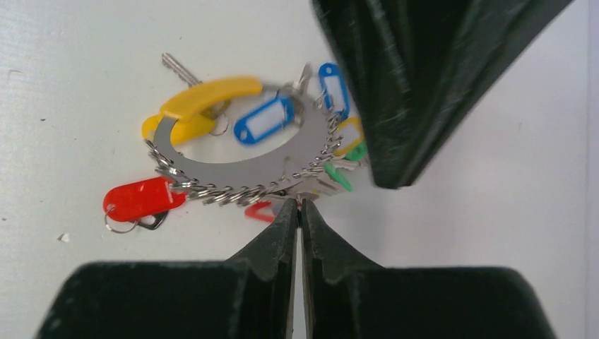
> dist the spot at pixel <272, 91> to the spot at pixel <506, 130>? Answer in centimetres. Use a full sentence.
The estimated distance from the spot at pixel <506, 130> to the spot at pixel <272, 91> is 30.6 centimetres.
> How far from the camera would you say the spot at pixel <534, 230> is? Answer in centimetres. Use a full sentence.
Measured from the camera, the spot at pixel <534, 230> is 39.3 centimetres away.
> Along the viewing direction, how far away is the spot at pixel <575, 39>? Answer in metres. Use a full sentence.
From the viewpoint of this photo, the spot at pixel <575, 39> is 0.454 metres away.
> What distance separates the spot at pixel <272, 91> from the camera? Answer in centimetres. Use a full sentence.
The spot at pixel <272, 91> appears at a camera distance of 23.4 centimetres.
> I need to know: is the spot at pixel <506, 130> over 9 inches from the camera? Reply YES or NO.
YES
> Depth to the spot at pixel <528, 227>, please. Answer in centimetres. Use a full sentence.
The distance from the camera to the spot at pixel <528, 227> is 38.7 centimetres.
